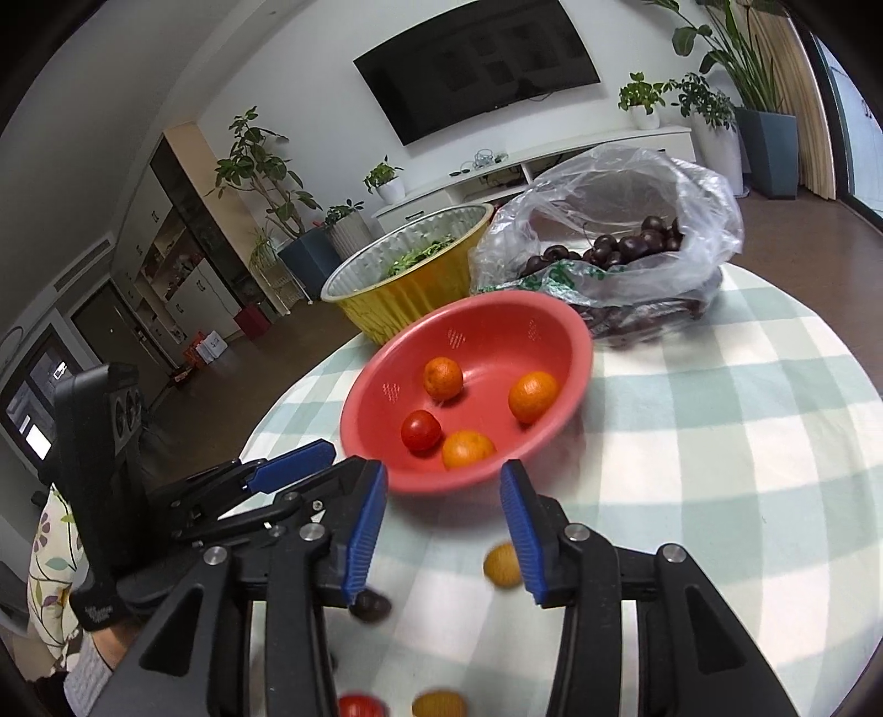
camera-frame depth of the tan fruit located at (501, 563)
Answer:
approximately 16.3 cm
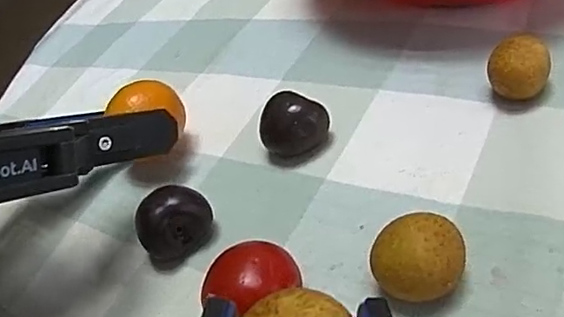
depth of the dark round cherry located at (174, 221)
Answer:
approximately 19.3 cm
